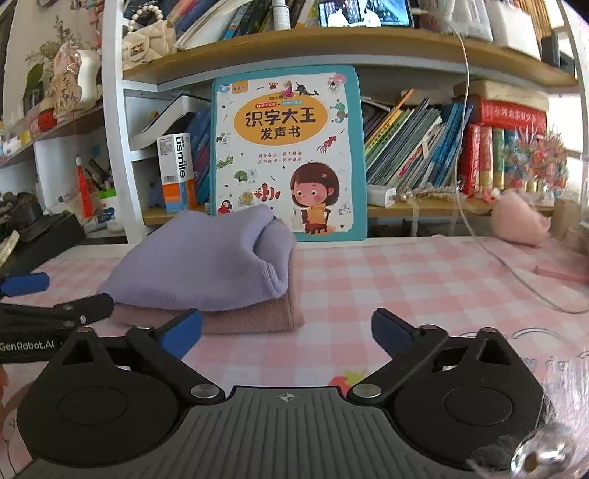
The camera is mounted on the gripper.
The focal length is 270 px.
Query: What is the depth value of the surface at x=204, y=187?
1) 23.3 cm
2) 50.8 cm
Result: 2
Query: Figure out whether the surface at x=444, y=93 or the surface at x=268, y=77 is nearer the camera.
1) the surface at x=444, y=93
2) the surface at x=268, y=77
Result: 2
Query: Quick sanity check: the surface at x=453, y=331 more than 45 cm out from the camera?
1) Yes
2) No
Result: 2
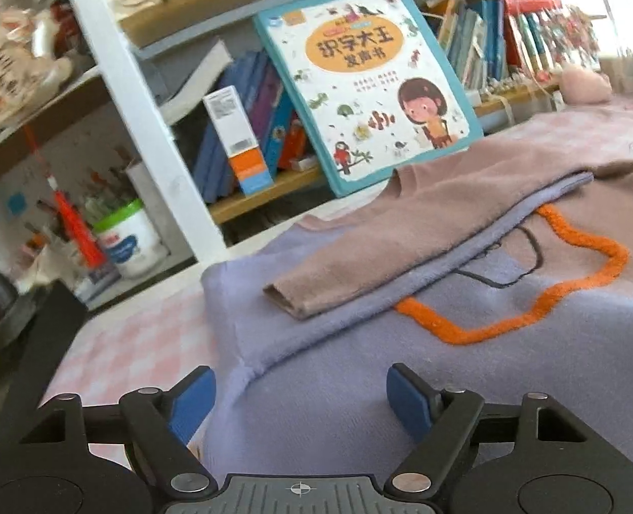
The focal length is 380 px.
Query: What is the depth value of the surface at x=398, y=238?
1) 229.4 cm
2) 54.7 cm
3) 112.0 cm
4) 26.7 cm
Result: 4
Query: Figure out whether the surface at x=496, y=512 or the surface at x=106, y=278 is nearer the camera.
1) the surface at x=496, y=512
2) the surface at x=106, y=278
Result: 1
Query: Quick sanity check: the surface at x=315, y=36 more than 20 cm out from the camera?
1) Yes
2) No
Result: 1
